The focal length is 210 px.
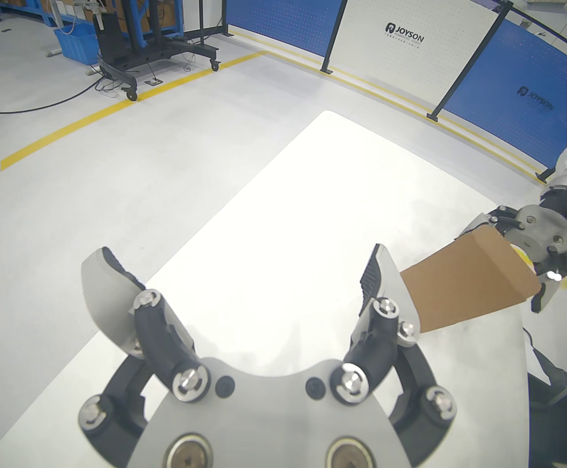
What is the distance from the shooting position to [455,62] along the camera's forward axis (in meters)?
1.911

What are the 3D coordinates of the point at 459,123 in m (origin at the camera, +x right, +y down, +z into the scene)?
(2.154, -1.311, 2.270)

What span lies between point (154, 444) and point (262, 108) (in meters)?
2.113

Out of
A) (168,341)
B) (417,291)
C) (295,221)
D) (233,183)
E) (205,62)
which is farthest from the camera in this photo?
(205,62)

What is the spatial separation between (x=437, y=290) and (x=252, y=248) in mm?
251

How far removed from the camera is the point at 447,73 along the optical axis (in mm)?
2015

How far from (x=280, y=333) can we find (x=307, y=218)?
7.96 inches

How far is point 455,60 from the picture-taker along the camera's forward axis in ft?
6.235

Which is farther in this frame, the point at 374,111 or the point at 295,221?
the point at 374,111

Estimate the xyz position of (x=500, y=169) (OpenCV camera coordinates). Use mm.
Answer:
(2421, -721, 2048)

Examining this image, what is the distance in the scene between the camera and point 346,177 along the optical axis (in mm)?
476

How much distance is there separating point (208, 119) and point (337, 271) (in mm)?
1655

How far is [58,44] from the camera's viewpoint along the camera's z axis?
1828 millimetres

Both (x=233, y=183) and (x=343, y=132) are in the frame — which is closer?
(x=343, y=132)

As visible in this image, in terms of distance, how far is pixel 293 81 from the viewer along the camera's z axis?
7.457ft

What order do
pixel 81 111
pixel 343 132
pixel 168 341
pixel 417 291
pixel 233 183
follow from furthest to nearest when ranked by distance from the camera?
1. pixel 81 111
2. pixel 233 183
3. pixel 343 132
4. pixel 417 291
5. pixel 168 341

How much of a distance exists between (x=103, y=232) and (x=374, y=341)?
1.204 meters

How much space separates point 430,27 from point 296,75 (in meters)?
1.380

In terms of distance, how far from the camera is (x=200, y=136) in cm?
144.9

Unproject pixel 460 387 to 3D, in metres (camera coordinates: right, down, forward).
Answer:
(0.272, 0.215, 0.279)

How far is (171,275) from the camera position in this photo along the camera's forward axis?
0.917 ft

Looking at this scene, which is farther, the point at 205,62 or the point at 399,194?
the point at 205,62

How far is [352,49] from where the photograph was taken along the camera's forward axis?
7.614 ft
